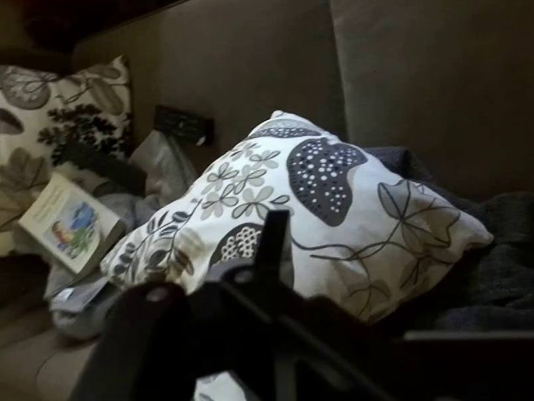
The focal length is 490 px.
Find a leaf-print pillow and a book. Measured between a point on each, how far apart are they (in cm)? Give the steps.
Leaf-print pillow: pixel (330, 216), depth ≈ 54.7 cm
Book: pixel (73, 223), depth ≈ 93.1 cm
Gap in the image plane ≈ 49.3 cm
Depth gap = 93.1 − 54.7 = 38.4 cm
Total distance = √(gap in the image plane² + depth gap²) = √(49.3² + 38.4²) = 62.5 cm
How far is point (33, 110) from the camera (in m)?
1.013
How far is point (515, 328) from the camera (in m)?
0.518
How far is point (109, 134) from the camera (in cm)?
107.8
